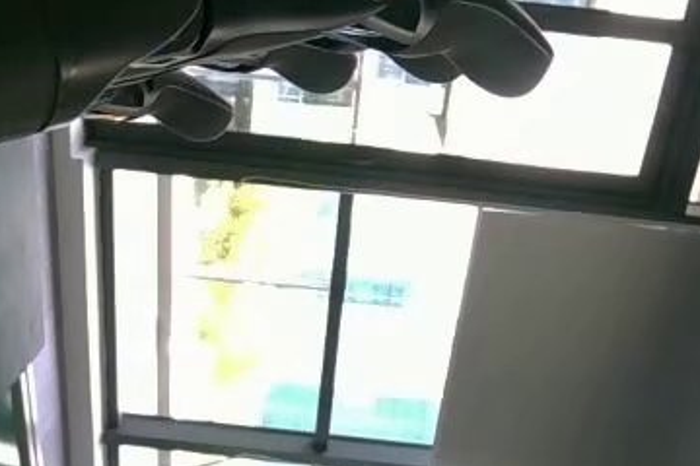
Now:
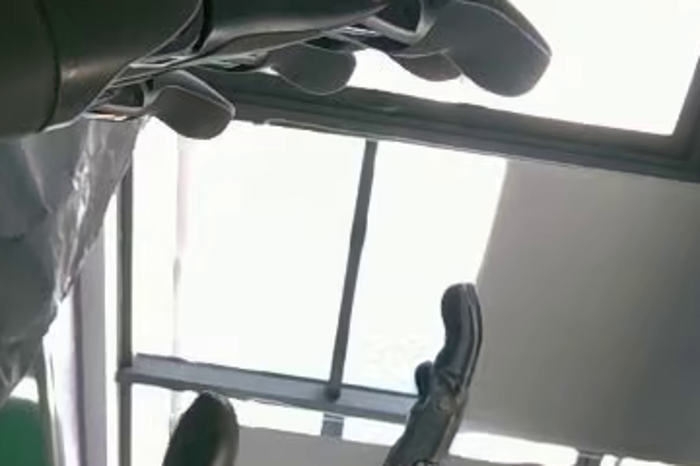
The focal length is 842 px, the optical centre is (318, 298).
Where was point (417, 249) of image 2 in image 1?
[397, 302]
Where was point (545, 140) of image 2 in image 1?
[516, 186]
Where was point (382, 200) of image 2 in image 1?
[359, 254]
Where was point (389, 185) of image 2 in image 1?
[366, 239]
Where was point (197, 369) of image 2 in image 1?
[184, 427]
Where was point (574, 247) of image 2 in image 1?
[550, 289]
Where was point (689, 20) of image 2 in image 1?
[647, 66]
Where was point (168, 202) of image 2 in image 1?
[149, 262]
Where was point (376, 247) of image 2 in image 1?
[356, 301]
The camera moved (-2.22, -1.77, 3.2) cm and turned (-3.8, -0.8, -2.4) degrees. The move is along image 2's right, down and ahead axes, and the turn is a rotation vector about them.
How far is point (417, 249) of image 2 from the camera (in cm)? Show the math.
Match in image 1: (397, 302)
Lens distortion: small
With the camera's turn undone = (397, 302) rotated by (3.8, 0.8, 2.4) degrees = (410, 250)
Shift in x = 410 - 417 = -7 px, too small to triangulate
Depth by eye: about 332.6 cm
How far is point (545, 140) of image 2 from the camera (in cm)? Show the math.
Match in image 1: (516, 186)
Lens distortion: small
With the camera's turn undone = (516, 186) rotated by (3.8, 0.8, 2.4) degrees = (536, 137)
Shift in x = 536 - 545 = -9 px, too small to triangulate
Depth by eye: about 298.8 cm
